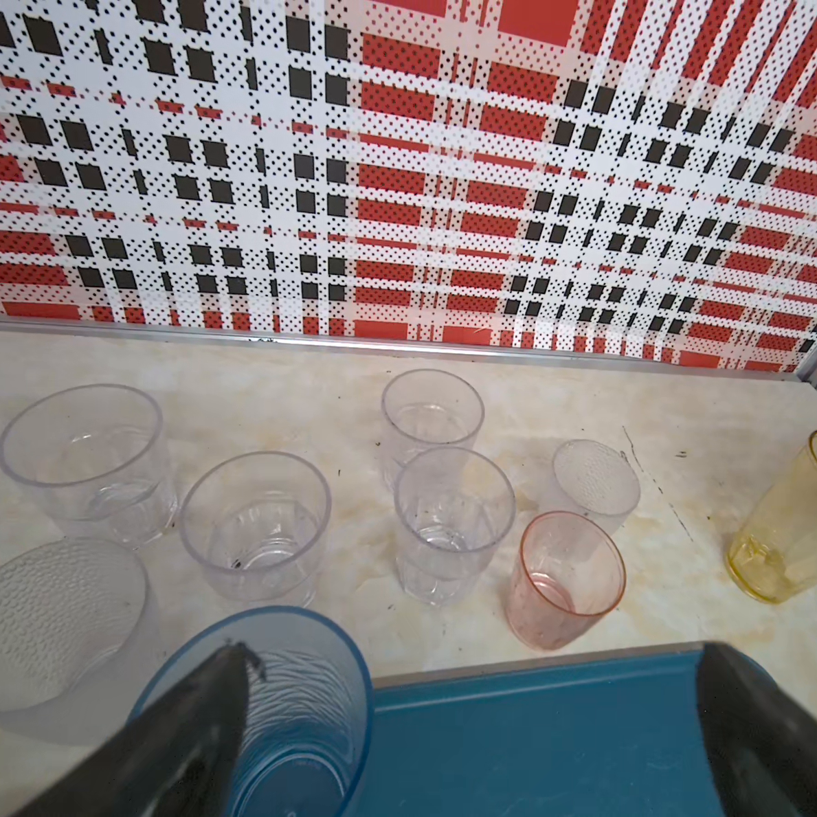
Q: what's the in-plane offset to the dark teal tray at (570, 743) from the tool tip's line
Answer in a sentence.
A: Move the gripper 6.6 cm right and 23.4 cm down.
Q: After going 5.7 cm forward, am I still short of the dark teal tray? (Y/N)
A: Y
